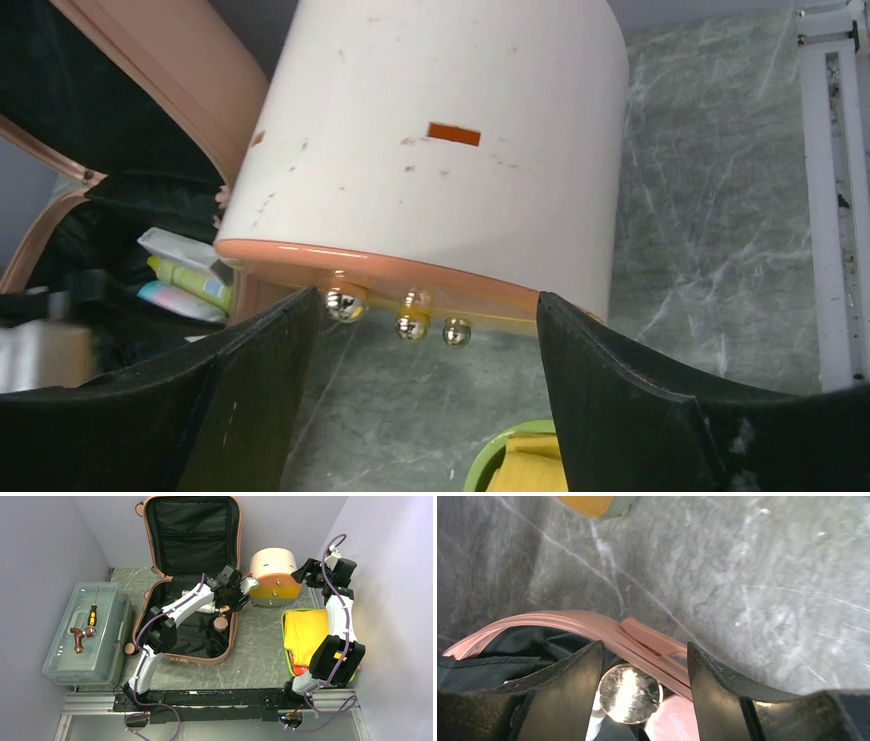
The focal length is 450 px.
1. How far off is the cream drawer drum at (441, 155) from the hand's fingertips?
0.067 m
